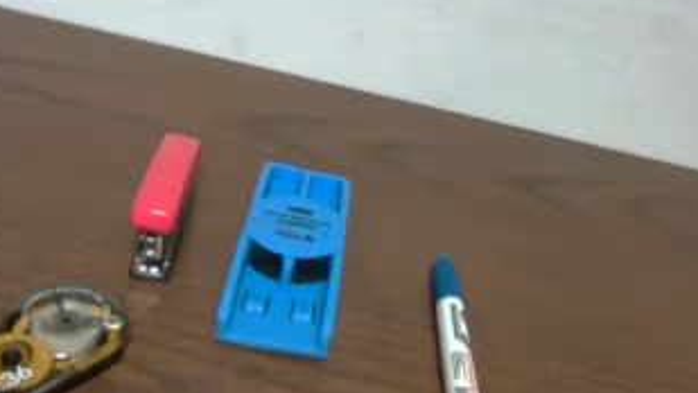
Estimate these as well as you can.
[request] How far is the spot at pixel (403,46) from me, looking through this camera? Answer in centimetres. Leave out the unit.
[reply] 60.1
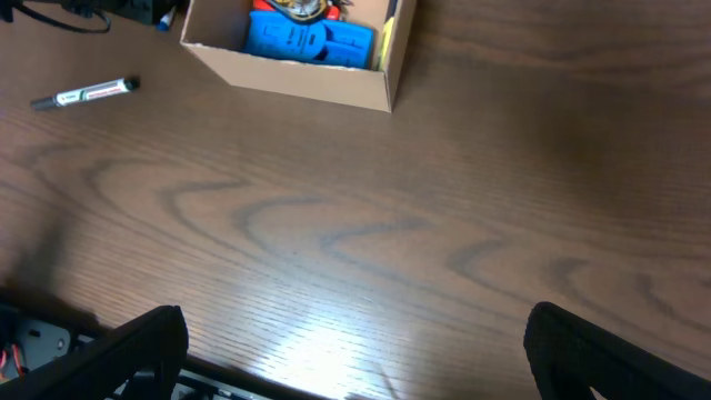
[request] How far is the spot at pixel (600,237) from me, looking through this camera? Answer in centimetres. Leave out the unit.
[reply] 34.7
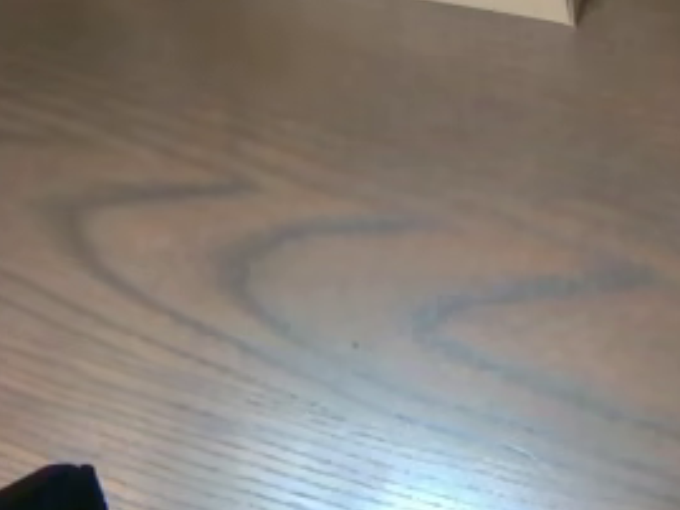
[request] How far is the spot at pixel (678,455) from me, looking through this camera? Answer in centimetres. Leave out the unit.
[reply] 34.5
